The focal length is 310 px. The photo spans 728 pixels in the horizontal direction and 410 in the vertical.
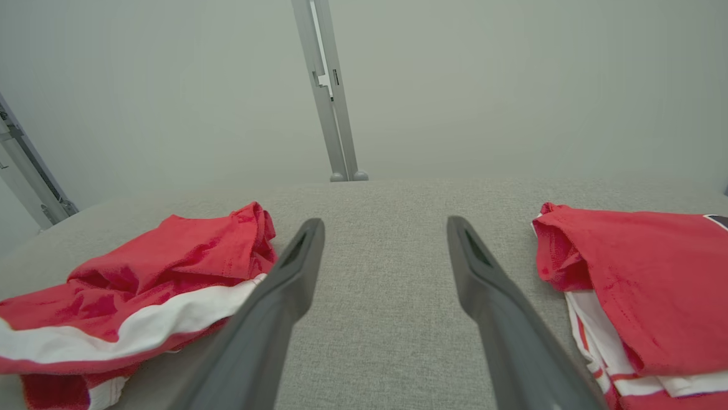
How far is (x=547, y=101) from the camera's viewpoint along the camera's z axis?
26.21 inches

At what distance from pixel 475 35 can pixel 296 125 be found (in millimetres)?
472

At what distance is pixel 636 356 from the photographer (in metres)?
0.172

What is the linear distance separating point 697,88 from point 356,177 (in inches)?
31.11

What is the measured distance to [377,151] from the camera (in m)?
0.806

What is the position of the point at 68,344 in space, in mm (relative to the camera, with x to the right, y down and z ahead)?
(-198, 93, 202)

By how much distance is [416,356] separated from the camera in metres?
0.219

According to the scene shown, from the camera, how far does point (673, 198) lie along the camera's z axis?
33.8cm

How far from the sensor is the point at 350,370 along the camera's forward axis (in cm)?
21.8

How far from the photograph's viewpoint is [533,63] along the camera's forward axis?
634 mm

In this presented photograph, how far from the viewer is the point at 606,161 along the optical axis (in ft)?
2.319

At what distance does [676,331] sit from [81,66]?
49.77 inches

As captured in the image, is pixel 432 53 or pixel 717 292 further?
pixel 432 53

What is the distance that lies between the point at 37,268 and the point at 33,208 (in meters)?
0.953

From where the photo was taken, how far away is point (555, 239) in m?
0.257

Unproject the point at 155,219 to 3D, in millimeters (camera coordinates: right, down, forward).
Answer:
(-320, 22, 478)

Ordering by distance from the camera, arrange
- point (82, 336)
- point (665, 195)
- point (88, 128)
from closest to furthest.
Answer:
point (82, 336), point (665, 195), point (88, 128)

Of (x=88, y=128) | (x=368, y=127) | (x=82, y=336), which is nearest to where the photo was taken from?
(x=82, y=336)

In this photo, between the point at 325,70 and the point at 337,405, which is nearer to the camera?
the point at 337,405

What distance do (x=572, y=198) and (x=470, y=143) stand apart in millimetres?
419

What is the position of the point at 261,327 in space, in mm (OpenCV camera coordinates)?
(-23, 28, 71)

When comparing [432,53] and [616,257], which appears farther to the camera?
[432,53]

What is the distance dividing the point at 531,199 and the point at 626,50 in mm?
505
